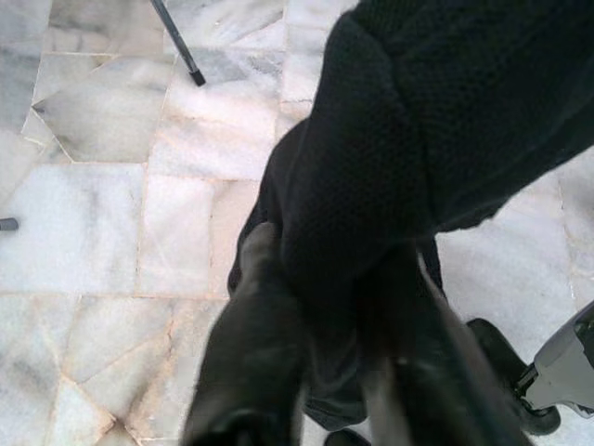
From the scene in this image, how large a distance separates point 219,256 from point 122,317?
0.207 meters

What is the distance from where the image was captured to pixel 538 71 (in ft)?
0.204

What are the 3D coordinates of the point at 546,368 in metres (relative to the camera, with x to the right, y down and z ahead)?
(0.299, 0.178, 0.460)

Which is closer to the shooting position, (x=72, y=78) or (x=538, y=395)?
(x=538, y=395)

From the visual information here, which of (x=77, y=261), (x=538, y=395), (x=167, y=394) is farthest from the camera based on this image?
(x=77, y=261)

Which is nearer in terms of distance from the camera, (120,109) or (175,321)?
(175,321)

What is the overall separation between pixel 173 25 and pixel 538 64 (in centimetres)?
88.9

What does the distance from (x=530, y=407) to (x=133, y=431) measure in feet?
2.088

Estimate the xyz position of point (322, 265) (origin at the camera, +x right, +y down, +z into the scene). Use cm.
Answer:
(0.4, 0.7, 6.2)

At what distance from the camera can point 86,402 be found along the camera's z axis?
65.2 cm

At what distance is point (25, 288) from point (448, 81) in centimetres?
88.1

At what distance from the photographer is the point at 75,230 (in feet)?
2.529

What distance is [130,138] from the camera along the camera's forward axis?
84.6cm

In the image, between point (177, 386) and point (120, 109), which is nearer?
point (177, 386)

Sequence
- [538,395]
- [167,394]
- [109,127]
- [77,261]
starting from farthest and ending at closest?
[109,127] > [77,261] > [167,394] > [538,395]

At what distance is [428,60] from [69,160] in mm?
940

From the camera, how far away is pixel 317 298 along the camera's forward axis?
66mm

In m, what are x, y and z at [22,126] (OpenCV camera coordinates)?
(-0.638, -0.218, 0.871)

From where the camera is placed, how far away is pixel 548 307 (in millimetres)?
668

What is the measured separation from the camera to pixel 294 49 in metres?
0.917

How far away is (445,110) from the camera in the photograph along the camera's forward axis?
63 mm

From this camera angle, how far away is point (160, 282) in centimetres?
72.3

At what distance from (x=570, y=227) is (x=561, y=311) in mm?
170
